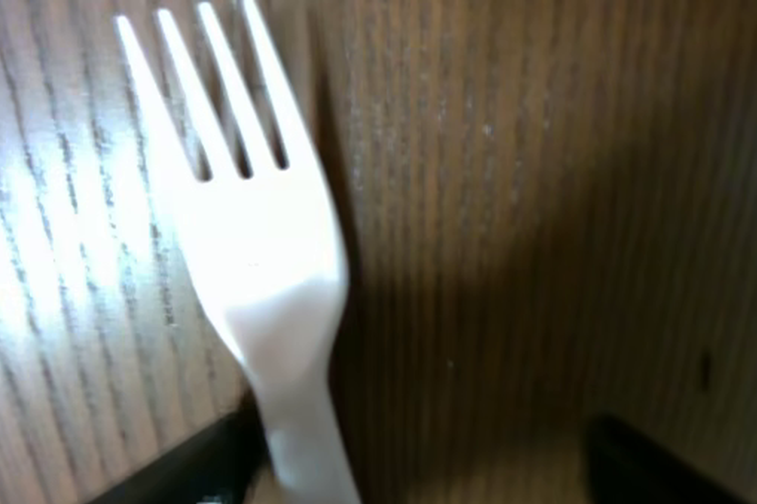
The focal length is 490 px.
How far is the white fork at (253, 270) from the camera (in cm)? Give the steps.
Real size ~ 2.7 cm
Edge pixels: (197, 291), (341, 239)
Apparent size = sqrt((341 - 197)**2 + (291 - 239)**2) = 153 px
Depth = focal length * real size / apparent size = 490 * 2.7 / 153 = 8.6 cm
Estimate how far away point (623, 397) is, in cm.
10.1
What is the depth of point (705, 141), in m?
0.084
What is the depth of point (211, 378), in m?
0.091
